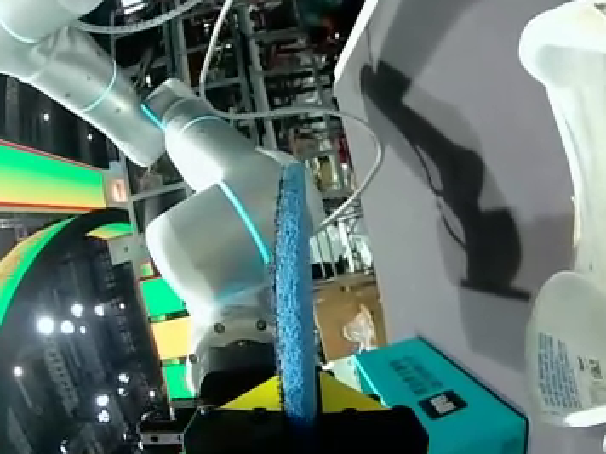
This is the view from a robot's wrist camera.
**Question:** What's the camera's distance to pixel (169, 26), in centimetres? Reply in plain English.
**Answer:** In this image, the depth of pixel (169, 26) is roughly 211.6 centimetres.

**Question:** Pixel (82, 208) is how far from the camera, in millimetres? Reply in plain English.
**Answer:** The distance between the lens and pixel (82, 208) is 5406 millimetres.

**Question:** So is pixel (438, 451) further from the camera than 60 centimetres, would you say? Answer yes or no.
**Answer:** No

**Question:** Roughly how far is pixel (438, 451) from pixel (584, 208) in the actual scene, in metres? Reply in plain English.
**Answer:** Measured in 3D, the distance from pixel (438, 451) to pixel (584, 208) is 0.328 metres.

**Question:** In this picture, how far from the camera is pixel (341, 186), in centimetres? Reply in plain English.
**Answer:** The camera sees pixel (341, 186) at a depth of 255.3 centimetres.

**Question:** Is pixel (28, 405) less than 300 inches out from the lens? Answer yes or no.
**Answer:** Yes

